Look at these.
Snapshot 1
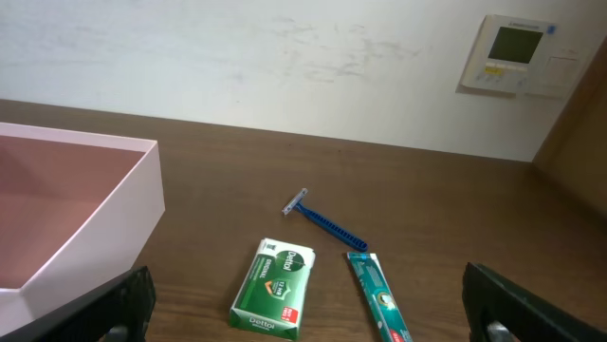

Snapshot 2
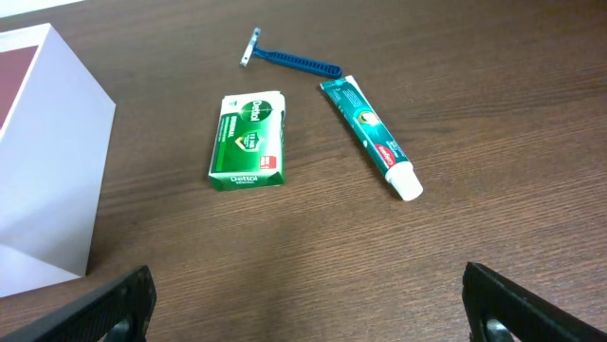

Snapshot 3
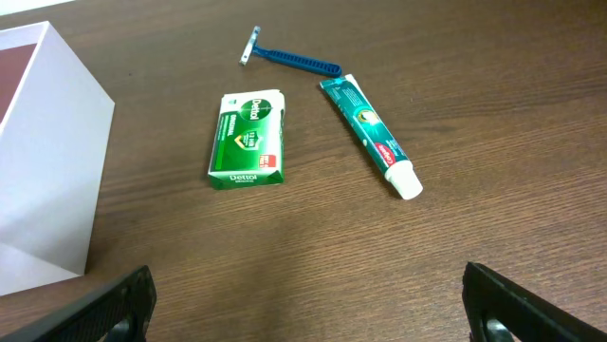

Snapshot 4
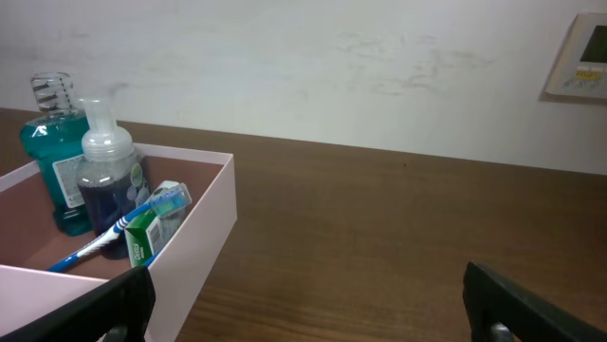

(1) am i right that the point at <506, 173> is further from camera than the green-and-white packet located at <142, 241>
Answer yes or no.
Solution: yes
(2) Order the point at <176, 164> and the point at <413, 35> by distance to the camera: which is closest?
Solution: the point at <176, 164>
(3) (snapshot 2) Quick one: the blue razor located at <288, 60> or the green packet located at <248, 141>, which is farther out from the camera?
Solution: the blue razor
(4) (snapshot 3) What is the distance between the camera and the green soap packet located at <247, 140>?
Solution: ~248 mm
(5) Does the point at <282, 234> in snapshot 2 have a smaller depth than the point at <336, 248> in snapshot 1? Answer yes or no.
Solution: yes
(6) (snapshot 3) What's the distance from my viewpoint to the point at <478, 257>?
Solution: ~206 mm
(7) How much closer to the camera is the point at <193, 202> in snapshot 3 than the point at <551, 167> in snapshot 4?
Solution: 341 mm
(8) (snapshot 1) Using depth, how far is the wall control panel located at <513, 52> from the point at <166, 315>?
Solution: ~676 mm
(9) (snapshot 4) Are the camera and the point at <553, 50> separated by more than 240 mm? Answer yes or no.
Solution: yes
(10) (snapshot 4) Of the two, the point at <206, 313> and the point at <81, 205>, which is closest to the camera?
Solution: the point at <206, 313>
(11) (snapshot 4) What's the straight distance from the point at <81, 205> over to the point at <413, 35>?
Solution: ~548 mm
